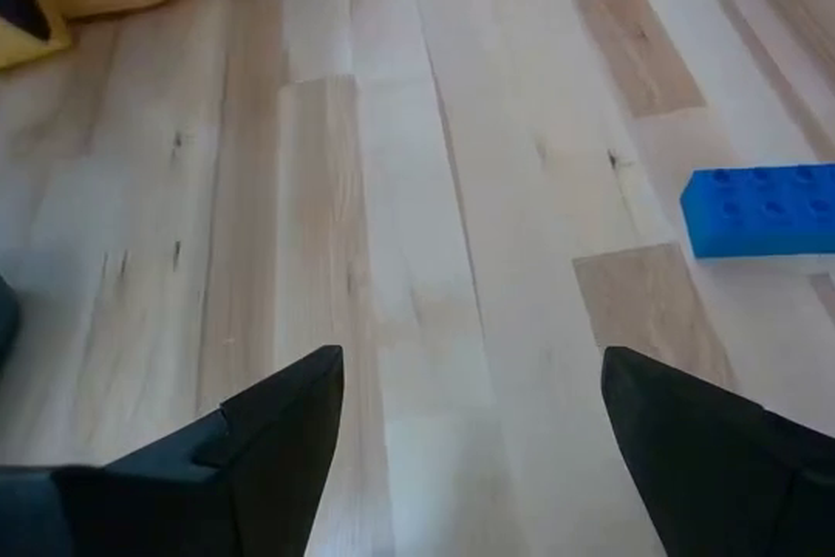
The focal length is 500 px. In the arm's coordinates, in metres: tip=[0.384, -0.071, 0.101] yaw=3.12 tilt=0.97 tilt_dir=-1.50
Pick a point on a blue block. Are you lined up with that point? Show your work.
Blue block: pixel (781, 209)
Going straight down, the gripper lands at: (493, 472)
Gap right in the image: about 0.119 m
Gap up in the image: about 0.088 m
Image right, in the arm's axes = (cos(yaw), sin(yaw)) = (cos(3.12), sin(3.12)) = (-1.000, 0.022)
Image up, in the arm's axes = (-sin(yaw), cos(yaw)) = (-0.022, -1.000)
Move = gap right * image right + gap up * image up = 0.119 * (-1.000, 0.022) + 0.088 * (-0.022, -1.000) = (-0.121, -0.085) m
New position = tip + move = (0.384, -0.071) + (-0.121, -0.085) = (0.263, -0.156) m
Distance to move = sqrt((-0.121)^2 + (-0.085)^2) = 0.148 m
Lined up (within 0.02 m)? 0.148 >= 0.02, so no
